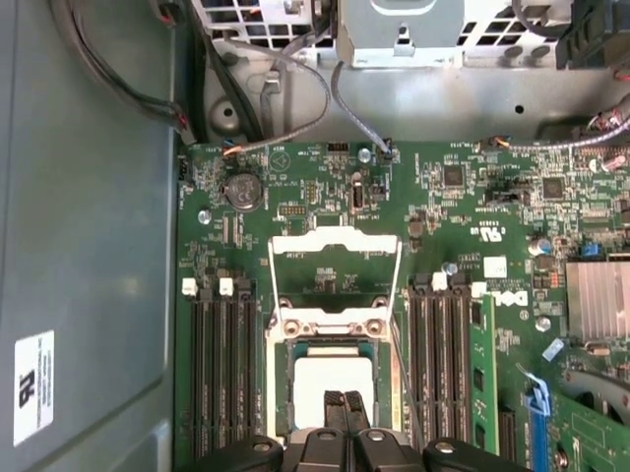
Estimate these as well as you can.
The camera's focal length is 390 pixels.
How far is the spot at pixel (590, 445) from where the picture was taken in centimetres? Approx. 17.4 centimeters
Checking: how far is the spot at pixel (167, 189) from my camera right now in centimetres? Approx. 22.3 centimeters
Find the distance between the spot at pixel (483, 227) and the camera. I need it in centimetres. Approx. 22.6 centimeters
